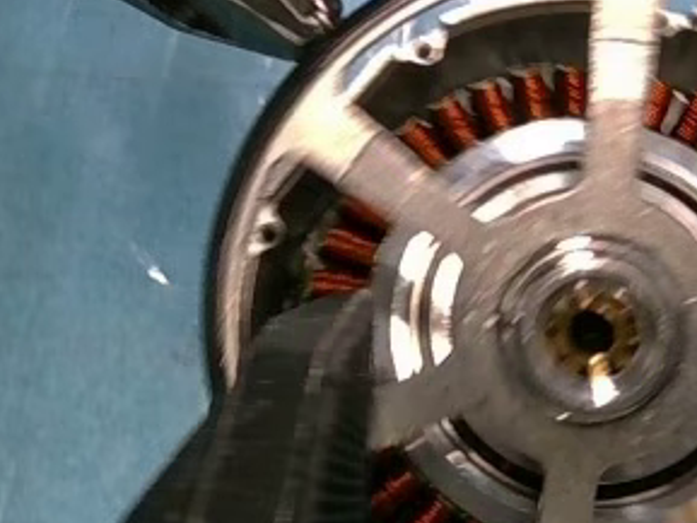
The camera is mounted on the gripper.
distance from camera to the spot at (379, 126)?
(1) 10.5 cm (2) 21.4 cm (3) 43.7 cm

(1) 10.5 cm

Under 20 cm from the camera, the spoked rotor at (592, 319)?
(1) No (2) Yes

(2) Yes

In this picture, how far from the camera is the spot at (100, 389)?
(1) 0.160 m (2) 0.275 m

(1) 0.160 m

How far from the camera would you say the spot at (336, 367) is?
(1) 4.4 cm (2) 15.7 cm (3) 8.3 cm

(3) 8.3 cm

